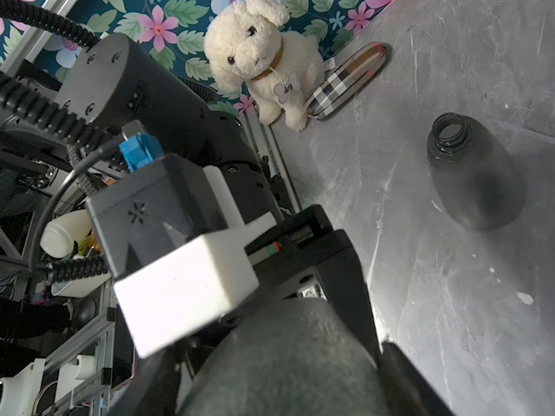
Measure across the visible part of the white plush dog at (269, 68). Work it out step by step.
True span ≈ 21.2 cm
Opposite edges: (224, 11), (306, 114)
Span in pixels = √((306 − 224)² + (114 − 11)²) = 132 px
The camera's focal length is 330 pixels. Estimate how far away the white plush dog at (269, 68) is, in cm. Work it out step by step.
Depth = focal length × true span / span in pixels = 330 × 21.2 / 132 = 53.0 cm
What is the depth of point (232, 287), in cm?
9.1
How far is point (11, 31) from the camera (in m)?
0.535
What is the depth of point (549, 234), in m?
0.336
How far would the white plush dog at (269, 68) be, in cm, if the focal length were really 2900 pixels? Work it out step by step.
Depth = focal length × true span / span in pixels = 2900 × 21.2 / 132 = 465.8 cm
